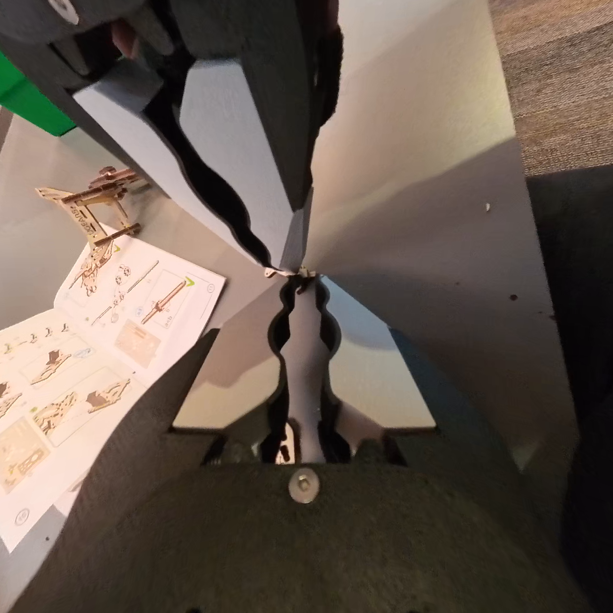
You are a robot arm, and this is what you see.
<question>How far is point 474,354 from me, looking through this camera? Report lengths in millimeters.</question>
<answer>Looks like 120 mm.</answer>
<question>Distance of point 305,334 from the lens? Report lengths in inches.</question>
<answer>About 5.9 in from the camera.</answer>
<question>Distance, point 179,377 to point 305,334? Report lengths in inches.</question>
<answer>~3.2 in</answer>
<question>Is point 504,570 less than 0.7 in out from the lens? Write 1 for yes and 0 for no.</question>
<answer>0</answer>
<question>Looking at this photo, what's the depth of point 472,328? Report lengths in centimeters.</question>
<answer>I'd estimate 12.2 cm.</answer>
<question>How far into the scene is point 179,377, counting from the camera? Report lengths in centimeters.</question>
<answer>Looks like 7.6 cm.</answer>
